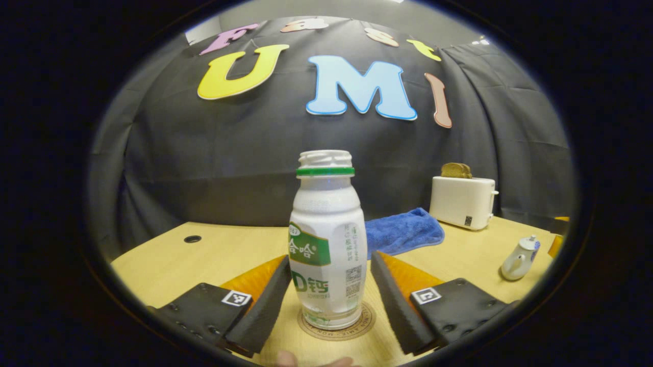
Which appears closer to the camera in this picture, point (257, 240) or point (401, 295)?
point (401, 295)

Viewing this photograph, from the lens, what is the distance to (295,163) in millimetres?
454

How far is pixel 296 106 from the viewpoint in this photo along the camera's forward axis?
43.7 centimetres

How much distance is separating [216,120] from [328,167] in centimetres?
56.4

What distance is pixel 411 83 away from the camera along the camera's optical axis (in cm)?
45.9

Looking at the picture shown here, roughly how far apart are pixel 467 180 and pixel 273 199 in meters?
0.58

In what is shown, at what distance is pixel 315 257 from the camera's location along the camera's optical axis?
0.09 m

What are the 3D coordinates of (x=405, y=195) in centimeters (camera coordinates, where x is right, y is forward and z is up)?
(25.7, 49.7, -3.7)

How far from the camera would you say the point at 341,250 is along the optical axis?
0.09m

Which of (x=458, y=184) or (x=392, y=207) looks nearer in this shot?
(x=458, y=184)

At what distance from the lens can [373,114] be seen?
45.6 centimetres

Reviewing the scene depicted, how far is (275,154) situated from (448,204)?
563 mm

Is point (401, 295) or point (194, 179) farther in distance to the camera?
point (194, 179)

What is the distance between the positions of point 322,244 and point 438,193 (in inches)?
20.64

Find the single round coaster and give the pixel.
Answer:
[367,326]

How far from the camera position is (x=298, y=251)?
3.69 inches

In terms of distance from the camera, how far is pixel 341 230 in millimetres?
88

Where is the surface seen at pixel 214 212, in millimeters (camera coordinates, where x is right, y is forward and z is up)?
(-390, 454, -101)
